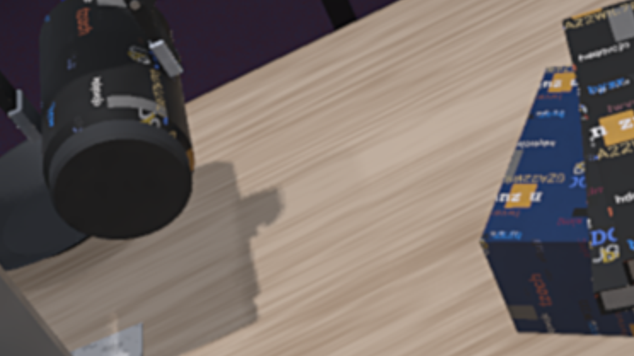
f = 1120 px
The distance between the lens and the jar at (111, 121) is 56.5 centimetres.
The z-distance from the camera to the spot at pixel (518, 77) is 74.6 centimetres.
Of the spot at pixel (474, 12) and the spot at pixel (307, 281), the one nearer the lens is the spot at pixel (307, 281).
Measured from the camera, the spot at pixel (154, 181) is 57.8 centimetres away.
Out of the spot at pixel (236, 266) and the spot at pixel (624, 9), closest to the camera is the spot at pixel (624, 9).
As the crow flies, the jar at (111, 121) to the spot at pixel (547, 108) is 22.7 centimetres.
